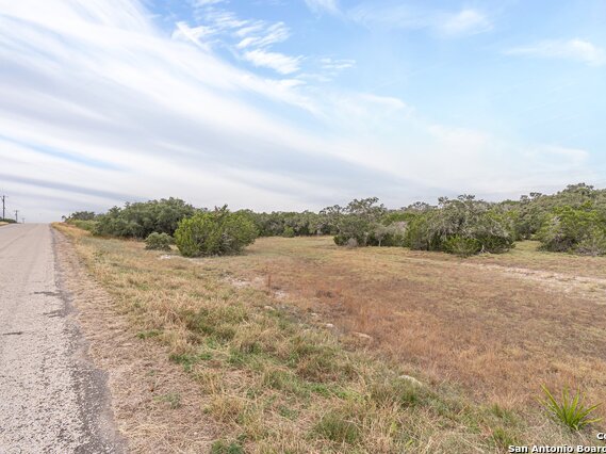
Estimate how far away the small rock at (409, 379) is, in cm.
420.7
